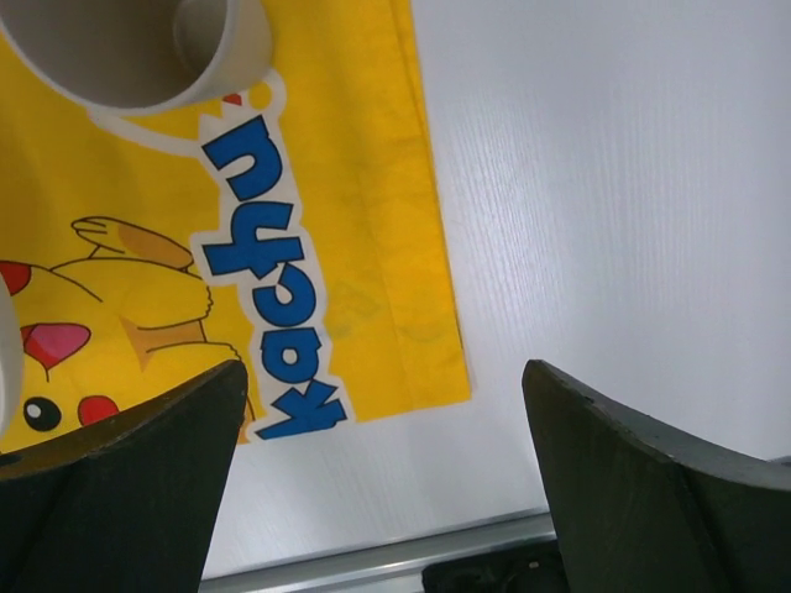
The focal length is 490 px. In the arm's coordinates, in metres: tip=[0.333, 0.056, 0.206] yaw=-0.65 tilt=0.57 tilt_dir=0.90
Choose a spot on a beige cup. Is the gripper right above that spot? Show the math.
Beige cup: pixel (119, 56)
Where the gripper would land: (384, 246)
Gap right in the picture ≈ -0.122 m
Gap up in the picture ≈ 0.104 m
Picture right, in the arm's axes = (cos(yaw), sin(yaw)) = (cos(-0.65), sin(-0.65)) = (0.796, -0.605)
Picture up, in the arm's axes = (-sin(yaw), cos(yaw)) = (0.605, 0.796)
Move = gap right × picture right + gap up × picture up = -0.122 × (0.796, -0.605) + 0.104 × (0.605, 0.796) = (-0.034, 0.157) m
Target = tip + move = (0.333, 0.056) + (-0.034, 0.157) = (0.299, 0.213) m
Distance to move = √((-0.034)² + 0.157²) = 0.161 m
Lined up (within 0.02 m)? 0.161 ≥ 0.02, so no
